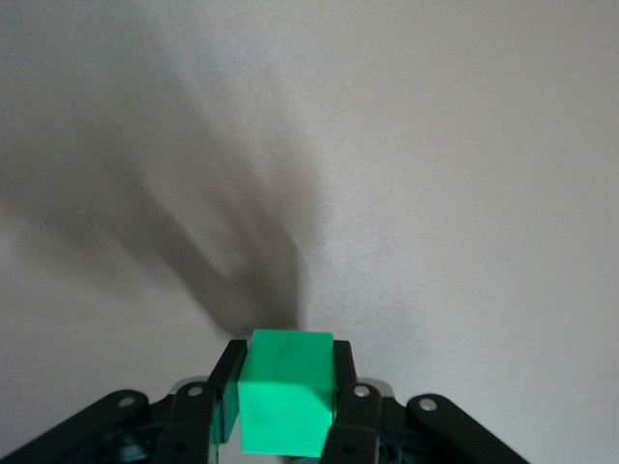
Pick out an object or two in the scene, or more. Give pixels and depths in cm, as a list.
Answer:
- green cube (287, 390): 13.1 cm

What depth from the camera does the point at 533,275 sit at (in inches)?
8.26

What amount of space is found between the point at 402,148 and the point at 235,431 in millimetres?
179

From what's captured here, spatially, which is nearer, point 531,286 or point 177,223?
point 177,223

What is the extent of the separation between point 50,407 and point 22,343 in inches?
1.59

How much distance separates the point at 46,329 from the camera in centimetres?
17.9

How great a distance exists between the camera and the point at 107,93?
0.15m

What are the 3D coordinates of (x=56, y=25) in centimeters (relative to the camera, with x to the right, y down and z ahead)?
(-9.4, -7.7, 13.7)

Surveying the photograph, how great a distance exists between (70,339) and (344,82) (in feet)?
0.59

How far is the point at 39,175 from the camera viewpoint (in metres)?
0.15

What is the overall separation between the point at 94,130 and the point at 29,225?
0.05 meters

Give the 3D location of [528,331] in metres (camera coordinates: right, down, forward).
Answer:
(0.130, 0.057, 0.223)

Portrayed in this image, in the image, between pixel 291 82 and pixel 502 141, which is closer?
pixel 291 82

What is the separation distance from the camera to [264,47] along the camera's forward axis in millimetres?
150

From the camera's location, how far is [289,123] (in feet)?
0.54

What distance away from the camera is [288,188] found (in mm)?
174

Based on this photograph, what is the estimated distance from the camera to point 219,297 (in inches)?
7.39

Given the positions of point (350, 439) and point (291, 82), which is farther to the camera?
point (291, 82)
